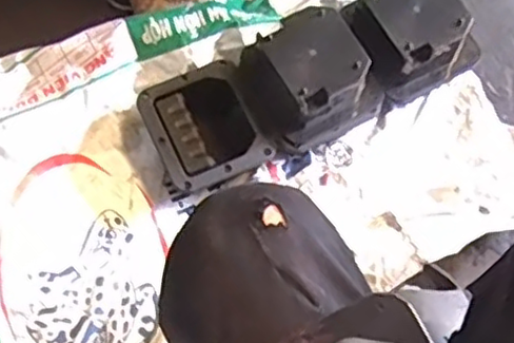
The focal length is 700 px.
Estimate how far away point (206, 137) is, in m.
0.83
